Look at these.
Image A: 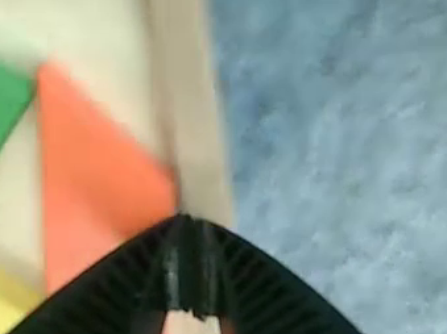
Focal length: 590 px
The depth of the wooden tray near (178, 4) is 4 inches.
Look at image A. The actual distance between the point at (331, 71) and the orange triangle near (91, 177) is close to 2 inches.
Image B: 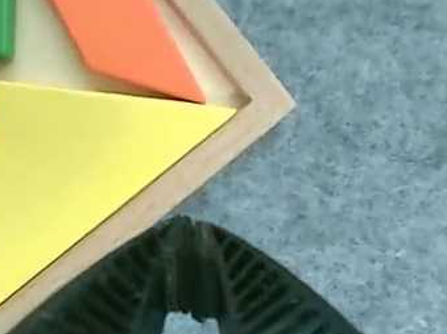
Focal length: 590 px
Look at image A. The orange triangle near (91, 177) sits 5 inches from the camera.
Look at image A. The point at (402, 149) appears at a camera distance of 5 inches.
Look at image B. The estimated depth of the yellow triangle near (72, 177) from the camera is 6 inches.
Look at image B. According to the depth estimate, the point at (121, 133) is 6 inches from the camera.
